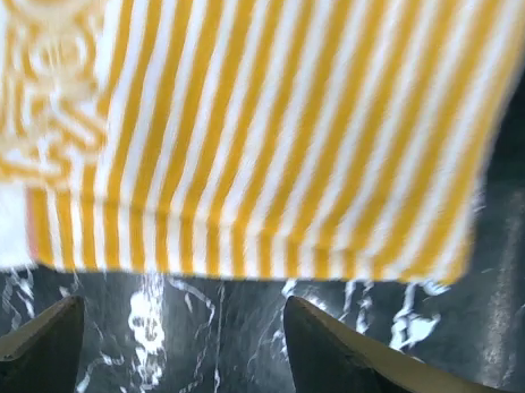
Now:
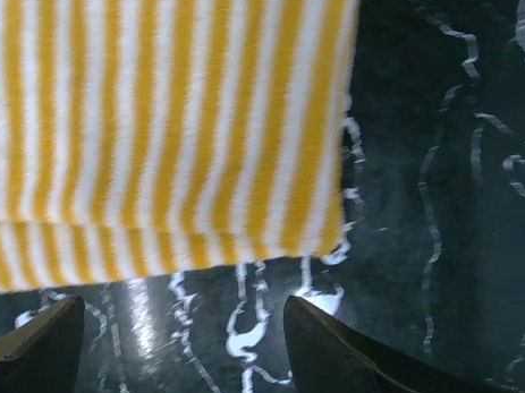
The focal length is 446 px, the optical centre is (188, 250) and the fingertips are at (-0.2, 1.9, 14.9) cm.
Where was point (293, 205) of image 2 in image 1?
[430, 239]
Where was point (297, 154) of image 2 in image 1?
[443, 198]
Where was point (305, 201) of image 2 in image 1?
[442, 237]
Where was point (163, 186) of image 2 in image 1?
[309, 205]
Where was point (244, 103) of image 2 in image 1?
[400, 147]
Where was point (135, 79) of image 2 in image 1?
[303, 110]
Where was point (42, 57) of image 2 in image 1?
[223, 78]
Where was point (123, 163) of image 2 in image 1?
[274, 179]
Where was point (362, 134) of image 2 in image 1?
[487, 184]
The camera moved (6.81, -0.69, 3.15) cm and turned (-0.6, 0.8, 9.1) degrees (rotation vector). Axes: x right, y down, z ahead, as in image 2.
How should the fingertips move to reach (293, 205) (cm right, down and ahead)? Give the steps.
Same point in image 1: (430, 239)
Lens distortion: small
Corrected for the turn = (430, 239) rotated by (0.6, -0.8, -9.1) degrees = (417, 197)
Shift in x = 417 − 293 = 124 px
Pixels from centre = 417 − 188 = 229 px
Depth = (focal length × move right − pixels from centre × move ahead) / shift = (446 × 6.81 − 229 × 3.15) / 124 = (3037.26 − 721.35) / 124 = 2315.91 / 124 = 18.7 cm
Right of the camera = (x − centre x) × depth / focal length = (293 − 188) × 18.7 / 446 = 4.4 cm
Down from the camera = (y − centre y) × depth / focal length = (205 − 250) × 18.7 / 446 = -1.9 cm
Offset = (right, down, depth) − fingertips = (4.4, -1.9, 18.7) − (-0.2, 1.9, 14.9) = (4.6, -3.8, 3.8) cm
Between the fingers? no
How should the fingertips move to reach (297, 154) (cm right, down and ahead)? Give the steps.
Same point in image 1: (443, 198)
Lens distortion: small
Corrected for the turn = (443, 198) rotated by (0.6, -0.8, -9.1) degrees = (424, 155)
Shift in x = 424 − 297 = 127 px
Pixels from centre = 424 − 188 = 236 px
Depth = (focal length × move right − pixels from centre × move ahead) / shift = (446 × 6.81 − 236 × 3.15) / 127 = (3037.26 − 743.4) / 127 = 2293.86 / 127 = 18.1 cm
Right of the camera = (x − centre x) × depth / focal length = (297 − 188) × 18.1 / 446 = 4.4 cm
Down from the camera = (y − centre y) × depth / focal length = (154 − 250) × 18.1 / 446 = -3.9 cm
Offset = (right, down, depth) − fingertips = (4.4, -3.9, 18.1) − (-0.2, 1.9, 14.9) = (4.6, -5.8, 3.2) cm
Between the fingers? no
